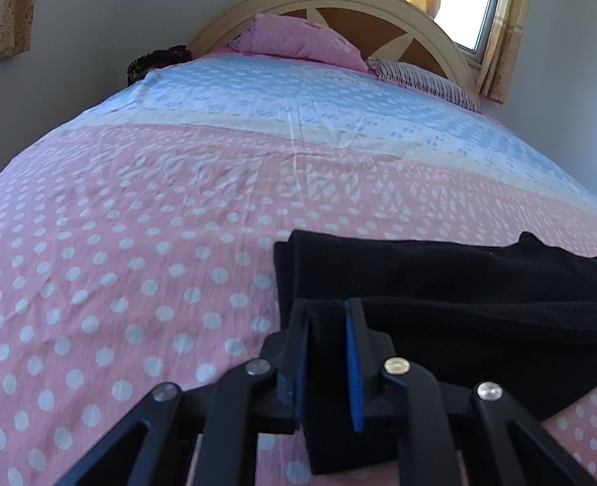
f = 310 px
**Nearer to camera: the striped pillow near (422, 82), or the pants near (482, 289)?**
The nearer one is the pants.

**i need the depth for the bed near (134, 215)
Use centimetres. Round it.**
Depth: 19 centimetres.

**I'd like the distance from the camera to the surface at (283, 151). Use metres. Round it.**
0.32 metres.

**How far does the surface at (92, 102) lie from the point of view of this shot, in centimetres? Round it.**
It's about 125 centimetres away.

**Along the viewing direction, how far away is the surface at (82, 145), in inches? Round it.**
The depth is 11 inches.

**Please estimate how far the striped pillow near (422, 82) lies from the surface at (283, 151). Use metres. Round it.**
Straight line: 1.47 metres.

